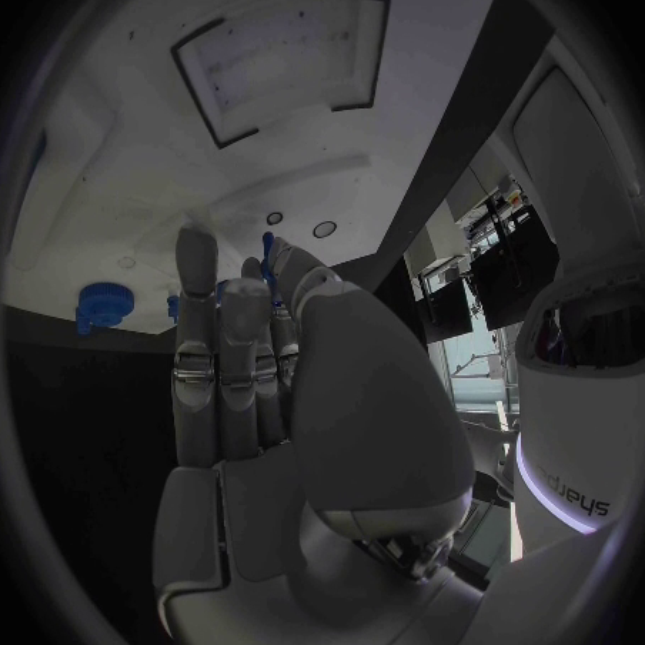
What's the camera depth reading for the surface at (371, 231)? around 208 mm
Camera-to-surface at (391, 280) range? around 1377 mm
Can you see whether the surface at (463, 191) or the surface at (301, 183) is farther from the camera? the surface at (463, 191)
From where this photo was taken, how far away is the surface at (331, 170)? around 108 mm
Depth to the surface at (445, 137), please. around 102 mm
